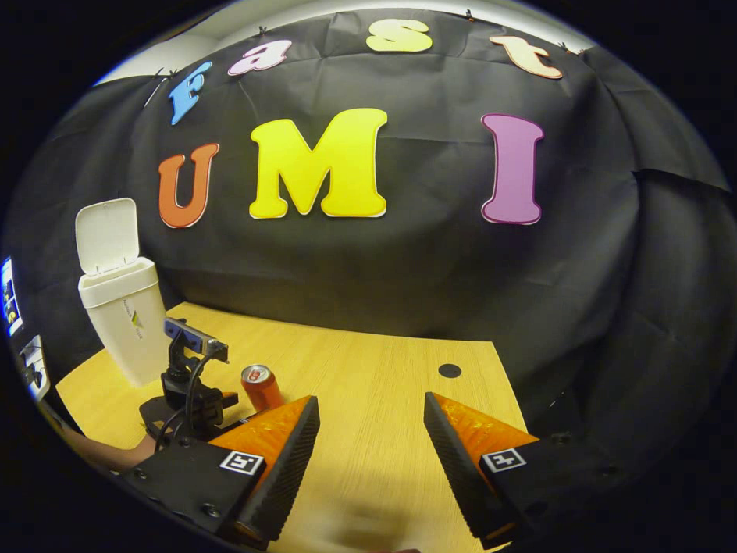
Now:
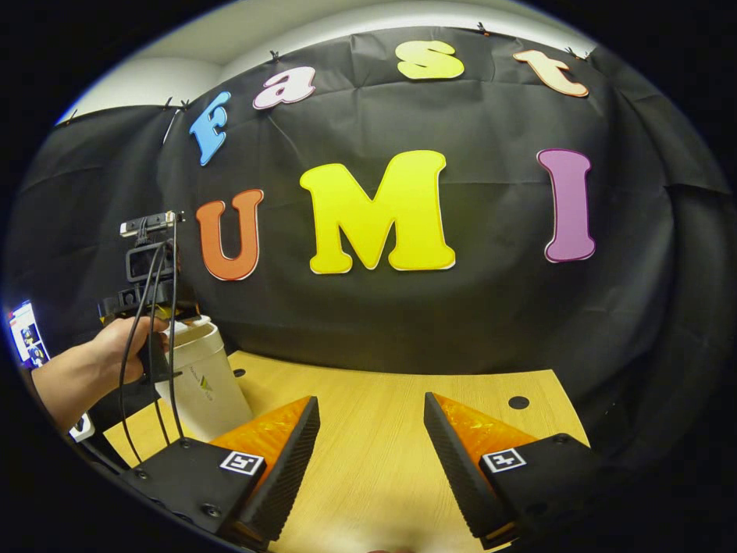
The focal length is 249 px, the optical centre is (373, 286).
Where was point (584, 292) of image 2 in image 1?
[527, 259]
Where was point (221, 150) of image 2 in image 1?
[191, 111]
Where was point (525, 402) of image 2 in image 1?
[456, 371]
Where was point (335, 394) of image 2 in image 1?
[265, 345]
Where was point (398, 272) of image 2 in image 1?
[330, 219]
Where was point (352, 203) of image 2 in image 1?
[293, 153]
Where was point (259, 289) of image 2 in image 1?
[204, 235]
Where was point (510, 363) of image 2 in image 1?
[443, 327]
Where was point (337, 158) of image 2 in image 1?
[288, 115]
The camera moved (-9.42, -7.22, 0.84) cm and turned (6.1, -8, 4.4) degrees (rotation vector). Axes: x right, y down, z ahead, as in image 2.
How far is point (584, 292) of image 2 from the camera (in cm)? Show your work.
Match in image 1: (527, 259)
Lens distortion: too large to triangulate
Depth ≈ 46.9 cm
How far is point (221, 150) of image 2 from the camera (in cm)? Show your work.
Match in image 1: (191, 111)
Lens distortion: too large to triangulate
Depth ≈ 60.4 cm
